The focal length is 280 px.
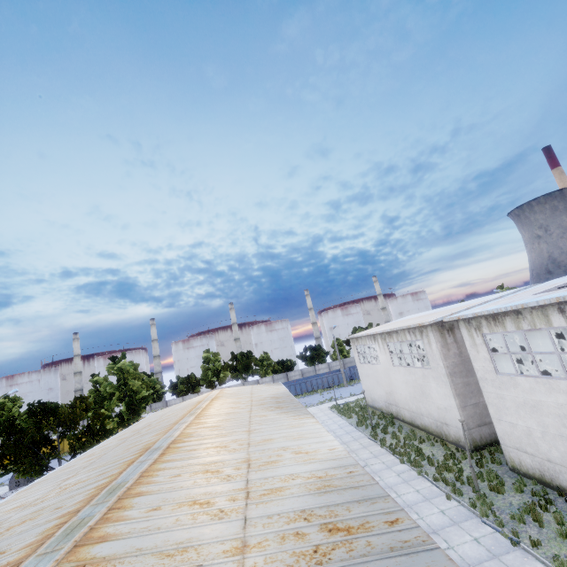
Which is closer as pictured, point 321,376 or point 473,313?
point 473,313

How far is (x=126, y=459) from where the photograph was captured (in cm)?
1083

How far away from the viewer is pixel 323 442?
9719mm

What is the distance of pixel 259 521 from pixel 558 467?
14146 mm

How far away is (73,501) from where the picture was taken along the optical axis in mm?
7738

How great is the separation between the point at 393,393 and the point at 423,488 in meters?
11.4

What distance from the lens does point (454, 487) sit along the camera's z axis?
1420 centimetres

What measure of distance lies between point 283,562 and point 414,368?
20.1m

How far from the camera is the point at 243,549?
473 centimetres

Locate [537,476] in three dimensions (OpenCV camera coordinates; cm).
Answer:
(1172, 889, 1309)

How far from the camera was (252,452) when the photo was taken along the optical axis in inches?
372

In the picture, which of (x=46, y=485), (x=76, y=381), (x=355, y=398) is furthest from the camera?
(x=76, y=381)

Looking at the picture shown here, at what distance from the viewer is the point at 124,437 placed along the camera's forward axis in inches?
690

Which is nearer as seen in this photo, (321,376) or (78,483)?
(78,483)

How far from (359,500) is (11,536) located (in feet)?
26.7

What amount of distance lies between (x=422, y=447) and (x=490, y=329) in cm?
1035

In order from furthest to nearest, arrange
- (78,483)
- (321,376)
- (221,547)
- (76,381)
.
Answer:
(76,381) > (321,376) > (78,483) > (221,547)

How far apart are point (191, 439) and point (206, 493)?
5.33 metres

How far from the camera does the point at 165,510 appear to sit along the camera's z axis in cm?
623

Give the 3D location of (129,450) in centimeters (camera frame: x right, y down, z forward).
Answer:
(-673, 731, 1241)

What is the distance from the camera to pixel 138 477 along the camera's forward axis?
8.27 metres

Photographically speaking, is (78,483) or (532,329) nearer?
(78,483)

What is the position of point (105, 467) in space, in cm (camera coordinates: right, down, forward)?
(-670, 693, 1069)
